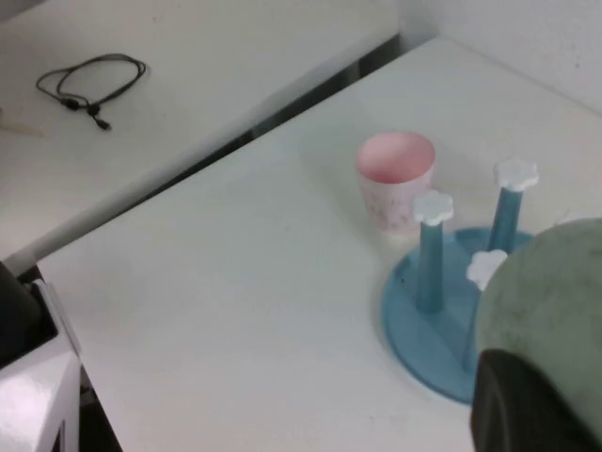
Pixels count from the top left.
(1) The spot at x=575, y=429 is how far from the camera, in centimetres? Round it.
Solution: roughly 8 centimetres
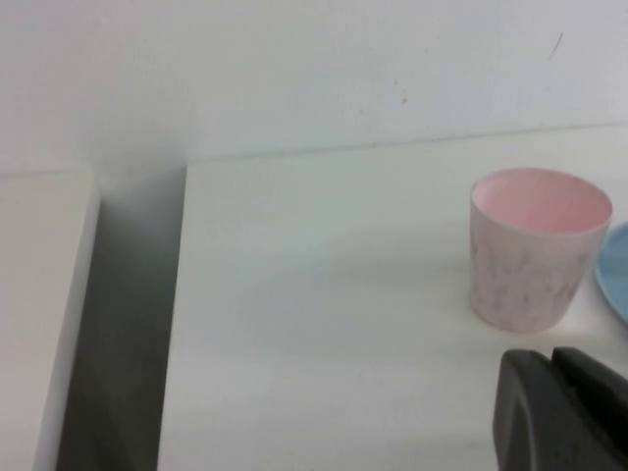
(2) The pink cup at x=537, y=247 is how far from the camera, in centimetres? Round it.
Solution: roughly 32 centimetres
